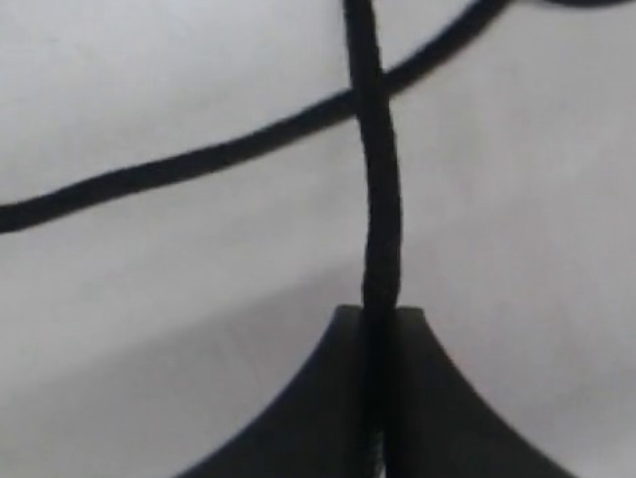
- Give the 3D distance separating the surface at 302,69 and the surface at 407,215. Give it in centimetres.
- ~4.7 cm.
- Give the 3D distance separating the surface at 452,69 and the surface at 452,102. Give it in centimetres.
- ~0.9 cm.
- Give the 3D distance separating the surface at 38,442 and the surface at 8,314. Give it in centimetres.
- ~3.5 cm.
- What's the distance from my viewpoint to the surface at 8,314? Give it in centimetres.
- ~17.1 cm.
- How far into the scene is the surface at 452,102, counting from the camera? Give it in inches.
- ~6.6 in.
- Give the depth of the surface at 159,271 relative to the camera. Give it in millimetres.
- ~171 mm.
